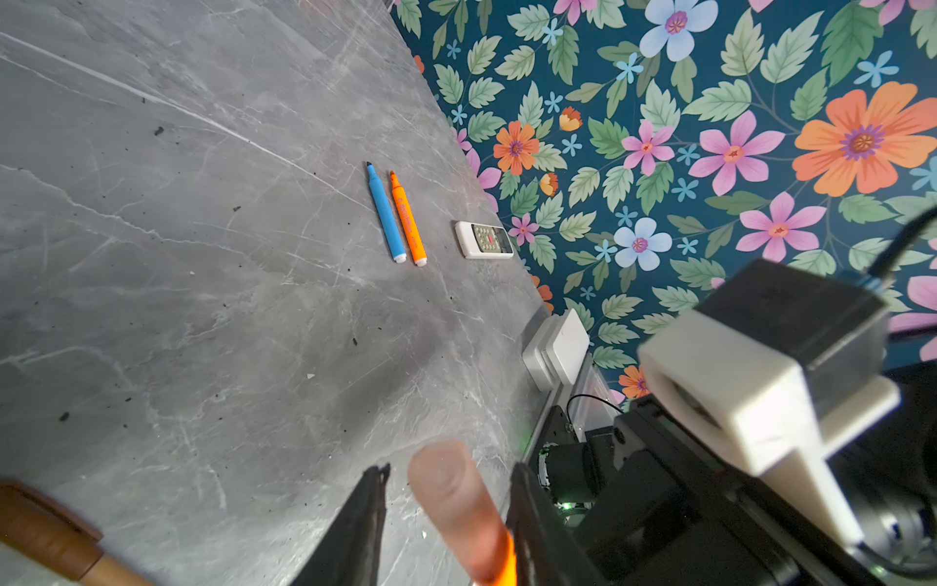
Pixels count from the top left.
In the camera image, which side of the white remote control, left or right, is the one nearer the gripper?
left
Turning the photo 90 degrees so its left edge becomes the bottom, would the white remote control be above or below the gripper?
above
